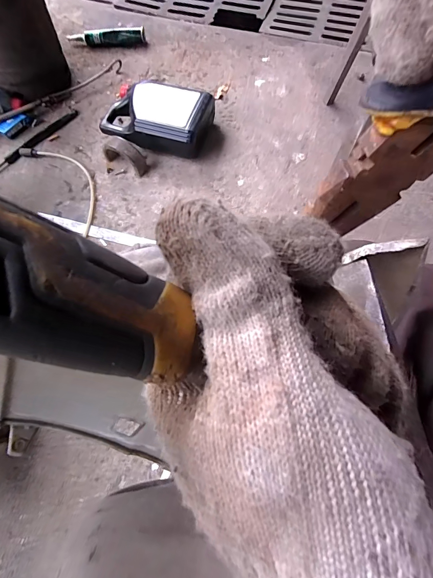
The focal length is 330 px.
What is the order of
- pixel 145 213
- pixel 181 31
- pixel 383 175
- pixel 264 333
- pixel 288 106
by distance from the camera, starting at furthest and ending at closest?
pixel 181 31 → pixel 288 106 → pixel 145 213 → pixel 383 175 → pixel 264 333

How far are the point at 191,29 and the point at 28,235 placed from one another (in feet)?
4.72

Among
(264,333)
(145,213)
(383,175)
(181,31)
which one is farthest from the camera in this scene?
(181,31)

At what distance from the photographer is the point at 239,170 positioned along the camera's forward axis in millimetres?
903

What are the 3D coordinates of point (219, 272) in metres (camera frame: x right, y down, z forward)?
(0.001, -0.005, 0.083)

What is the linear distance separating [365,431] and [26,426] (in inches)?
22.79

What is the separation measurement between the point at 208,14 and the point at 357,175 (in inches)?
58.98

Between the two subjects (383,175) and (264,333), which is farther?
(383,175)

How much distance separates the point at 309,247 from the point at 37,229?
0.229 ft

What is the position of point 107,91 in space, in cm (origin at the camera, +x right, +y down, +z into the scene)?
(-37.4, -67.9, 103.9)

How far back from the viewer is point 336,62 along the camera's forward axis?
1.06 m

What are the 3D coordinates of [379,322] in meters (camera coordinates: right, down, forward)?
(0.079, 0.014, 0.169)

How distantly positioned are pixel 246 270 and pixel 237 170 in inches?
34.86

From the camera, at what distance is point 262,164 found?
0.91 m

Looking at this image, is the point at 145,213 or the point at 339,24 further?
the point at 339,24

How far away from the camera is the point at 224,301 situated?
0.266 ft

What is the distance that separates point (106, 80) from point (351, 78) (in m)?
0.84

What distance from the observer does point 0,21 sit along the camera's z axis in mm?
734

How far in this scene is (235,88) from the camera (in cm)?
102.3

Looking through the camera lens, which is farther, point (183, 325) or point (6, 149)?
point (6, 149)

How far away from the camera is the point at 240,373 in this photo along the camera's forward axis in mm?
79

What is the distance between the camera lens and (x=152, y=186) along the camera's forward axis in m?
0.89

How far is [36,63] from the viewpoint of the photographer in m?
0.88
